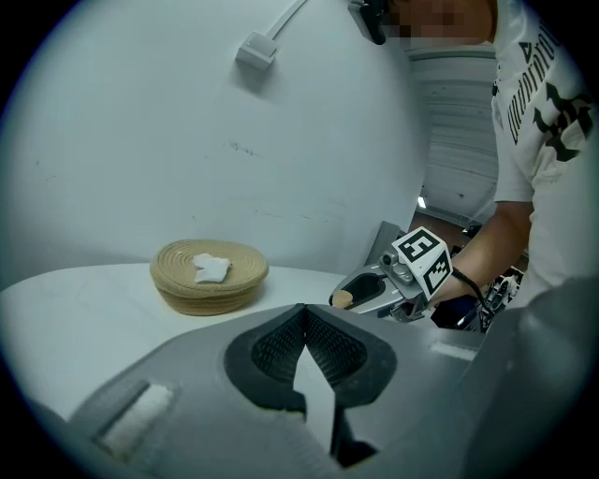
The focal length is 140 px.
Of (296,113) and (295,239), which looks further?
(295,239)

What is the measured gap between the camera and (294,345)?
0.082 meters

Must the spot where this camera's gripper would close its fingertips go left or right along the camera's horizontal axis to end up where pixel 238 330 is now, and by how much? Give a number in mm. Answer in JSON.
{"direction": "left", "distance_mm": 41}

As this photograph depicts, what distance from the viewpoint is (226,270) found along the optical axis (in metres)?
0.214

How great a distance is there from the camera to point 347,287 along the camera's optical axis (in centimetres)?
23.6

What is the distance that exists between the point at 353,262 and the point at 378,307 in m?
0.757

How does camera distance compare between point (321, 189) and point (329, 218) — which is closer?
point (321, 189)

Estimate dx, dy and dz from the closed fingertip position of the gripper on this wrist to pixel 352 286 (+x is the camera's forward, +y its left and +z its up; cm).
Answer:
(13.0, -8.3, -3.6)

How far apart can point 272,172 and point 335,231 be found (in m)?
0.392

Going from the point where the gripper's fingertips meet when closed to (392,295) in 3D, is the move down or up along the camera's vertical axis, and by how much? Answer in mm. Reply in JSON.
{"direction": "down", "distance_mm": 31}

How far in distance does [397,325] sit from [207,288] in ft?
0.743

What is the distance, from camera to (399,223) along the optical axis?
1240 mm

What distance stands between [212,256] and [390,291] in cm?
32.1

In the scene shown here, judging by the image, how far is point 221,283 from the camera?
7.78 inches

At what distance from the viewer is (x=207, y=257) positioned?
8.43 inches

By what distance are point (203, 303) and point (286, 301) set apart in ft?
0.621

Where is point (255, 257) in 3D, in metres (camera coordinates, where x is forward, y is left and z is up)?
(0.305, 0.102, -0.045)

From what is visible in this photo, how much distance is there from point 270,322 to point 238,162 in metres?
0.366

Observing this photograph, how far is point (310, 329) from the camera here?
93mm

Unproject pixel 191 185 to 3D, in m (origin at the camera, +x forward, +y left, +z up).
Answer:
(0.268, 0.256, 0.120)

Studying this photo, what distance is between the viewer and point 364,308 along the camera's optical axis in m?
0.179

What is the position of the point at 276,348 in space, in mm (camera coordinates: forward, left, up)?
(65, 14, -61)

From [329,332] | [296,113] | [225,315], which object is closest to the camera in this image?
[329,332]

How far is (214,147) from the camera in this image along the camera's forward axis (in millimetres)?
266

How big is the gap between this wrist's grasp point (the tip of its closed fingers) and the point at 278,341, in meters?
0.048

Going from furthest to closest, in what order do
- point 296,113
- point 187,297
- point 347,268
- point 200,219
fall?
point 347,268 → point 296,113 → point 200,219 → point 187,297
